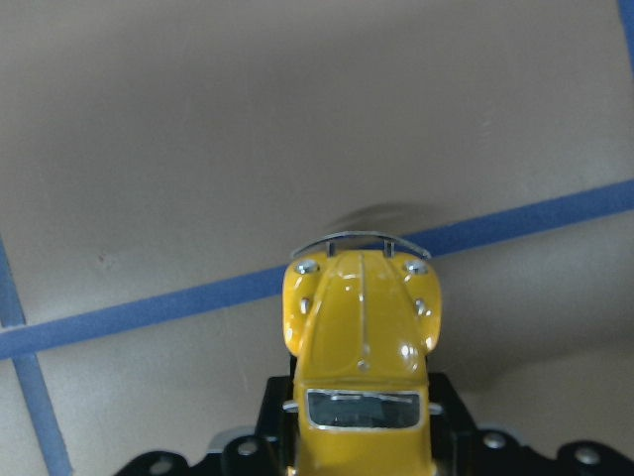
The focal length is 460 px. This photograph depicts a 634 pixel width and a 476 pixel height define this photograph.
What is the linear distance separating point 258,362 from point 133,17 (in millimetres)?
133

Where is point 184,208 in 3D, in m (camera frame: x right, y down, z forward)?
(-0.050, -0.011, 0.169)

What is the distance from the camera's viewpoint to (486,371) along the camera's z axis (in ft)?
0.544

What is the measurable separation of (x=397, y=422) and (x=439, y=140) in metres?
0.094

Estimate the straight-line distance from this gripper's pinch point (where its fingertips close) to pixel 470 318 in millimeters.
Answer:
51

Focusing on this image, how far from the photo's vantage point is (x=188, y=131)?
0.546 ft

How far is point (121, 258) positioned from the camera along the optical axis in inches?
6.78

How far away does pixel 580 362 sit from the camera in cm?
16.3

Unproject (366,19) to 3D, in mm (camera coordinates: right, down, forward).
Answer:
(16, -76, 159)

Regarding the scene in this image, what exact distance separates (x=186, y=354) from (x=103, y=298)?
0.125 ft

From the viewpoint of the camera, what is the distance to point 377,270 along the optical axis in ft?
0.442

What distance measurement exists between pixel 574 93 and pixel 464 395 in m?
0.112

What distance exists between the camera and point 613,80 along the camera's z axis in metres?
0.155

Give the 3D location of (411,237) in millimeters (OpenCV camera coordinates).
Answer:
(33, -1, 164)

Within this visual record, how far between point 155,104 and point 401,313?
0.114 m

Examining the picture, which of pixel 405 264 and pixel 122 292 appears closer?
pixel 405 264

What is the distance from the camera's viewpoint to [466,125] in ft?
0.523

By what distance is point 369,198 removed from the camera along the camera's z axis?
6.45 inches

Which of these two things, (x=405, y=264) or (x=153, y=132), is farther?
(x=153, y=132)

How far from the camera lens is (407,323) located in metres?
0.129

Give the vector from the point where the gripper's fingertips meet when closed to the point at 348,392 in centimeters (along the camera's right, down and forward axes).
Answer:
(-0.5, -1.7, -3.8)

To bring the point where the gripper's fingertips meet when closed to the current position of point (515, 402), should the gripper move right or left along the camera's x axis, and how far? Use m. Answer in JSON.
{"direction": "right", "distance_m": 0.058}

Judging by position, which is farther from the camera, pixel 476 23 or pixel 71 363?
pixel 71 363

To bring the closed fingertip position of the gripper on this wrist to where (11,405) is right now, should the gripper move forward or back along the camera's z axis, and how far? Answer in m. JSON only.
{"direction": "forward", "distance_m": 0.020}

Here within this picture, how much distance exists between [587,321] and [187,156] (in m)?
0.155
